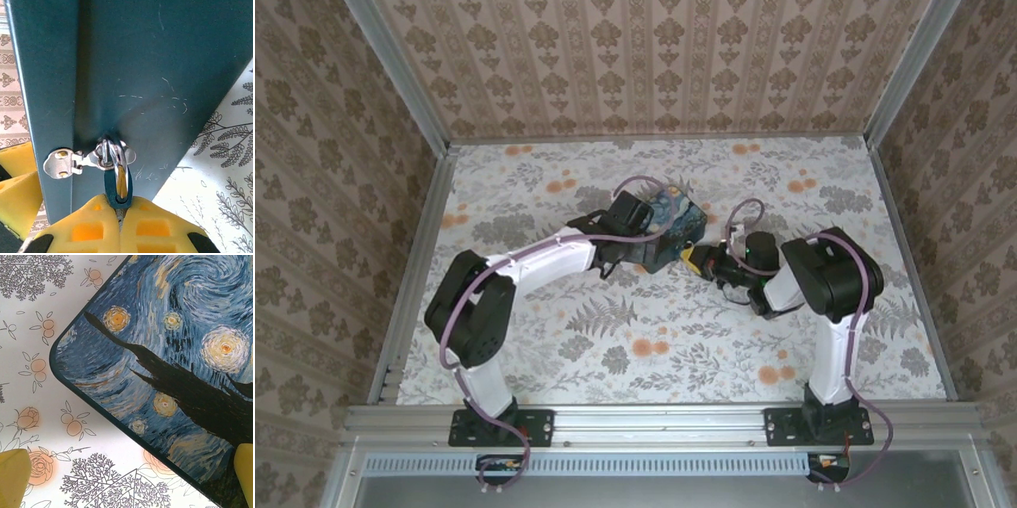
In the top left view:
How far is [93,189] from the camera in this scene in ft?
0.407

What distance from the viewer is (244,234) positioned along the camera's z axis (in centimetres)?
8.1

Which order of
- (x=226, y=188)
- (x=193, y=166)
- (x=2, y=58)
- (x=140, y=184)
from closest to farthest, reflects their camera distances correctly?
(x=226, y=188), (x=193, y=166), (x=140, y=184), (x=2, y=58)

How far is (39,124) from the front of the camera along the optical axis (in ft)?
0.238

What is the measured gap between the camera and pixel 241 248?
0.083 metres

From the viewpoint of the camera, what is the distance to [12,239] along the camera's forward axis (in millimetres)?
124

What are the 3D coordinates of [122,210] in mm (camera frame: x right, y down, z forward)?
(-1, 31, 78)

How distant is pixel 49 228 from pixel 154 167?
2.68 inches

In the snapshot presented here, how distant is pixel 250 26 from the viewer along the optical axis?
0.063 m

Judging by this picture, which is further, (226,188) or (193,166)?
(193,166)

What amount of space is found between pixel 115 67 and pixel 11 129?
2.411 feet

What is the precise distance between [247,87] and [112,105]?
0.048 metres

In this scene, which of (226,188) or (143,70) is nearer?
(143,70)

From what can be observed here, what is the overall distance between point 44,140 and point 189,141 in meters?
0.069

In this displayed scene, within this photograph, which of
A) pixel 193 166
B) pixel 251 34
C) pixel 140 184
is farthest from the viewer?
pixel 140 184

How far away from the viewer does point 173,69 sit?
68 mm

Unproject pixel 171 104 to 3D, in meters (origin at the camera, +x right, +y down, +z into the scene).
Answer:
(0.017, -0.008, 0.081)

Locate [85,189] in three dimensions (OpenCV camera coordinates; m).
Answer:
(-0.023, 0.036, 0.121)

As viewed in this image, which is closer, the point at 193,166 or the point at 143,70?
the point at 143,70

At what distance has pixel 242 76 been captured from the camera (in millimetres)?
78

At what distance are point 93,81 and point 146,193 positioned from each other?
0.104 meters

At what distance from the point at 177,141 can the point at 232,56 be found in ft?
0.155

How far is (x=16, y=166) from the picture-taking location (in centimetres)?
23.1
